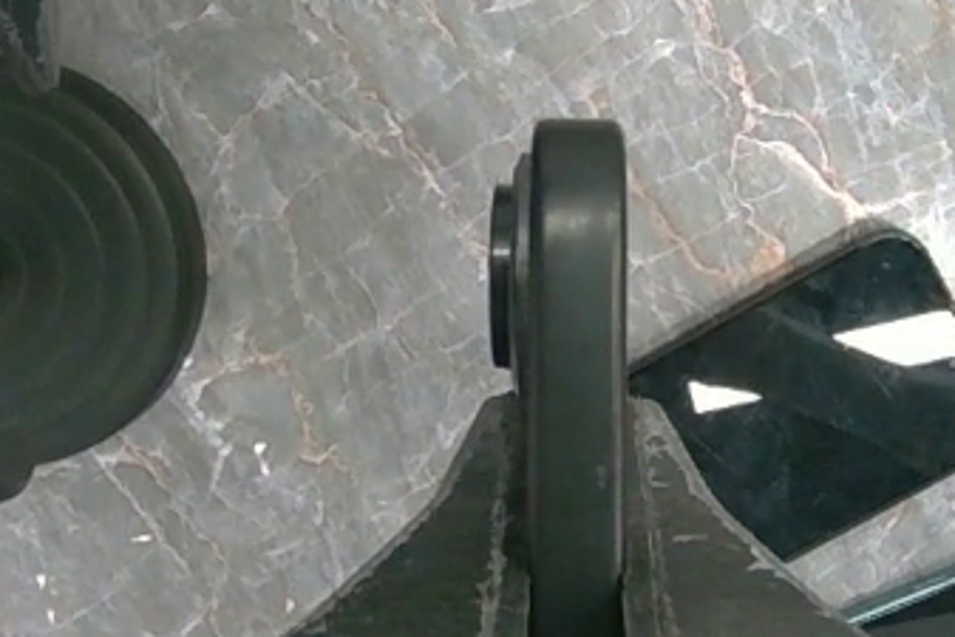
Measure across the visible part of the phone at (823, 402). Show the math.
Real size ≈ 7.0 cm
Edges: (762, 290), (880, 507)
Apparent size = √((880 - 762)² + (507 - 290)²) = 247 px
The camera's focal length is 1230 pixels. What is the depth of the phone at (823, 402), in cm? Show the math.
Distance = focal length × real size / apparent size = 1230 × 7.0 / 247 = 34.9 cm
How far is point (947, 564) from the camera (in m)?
0.36
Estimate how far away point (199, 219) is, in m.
0.33
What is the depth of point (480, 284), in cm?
34.0
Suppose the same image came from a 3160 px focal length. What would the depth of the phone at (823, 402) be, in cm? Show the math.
Distance = focal length × real size / apparent size = 3160 × 7.0 / 247 = 89.6 cm
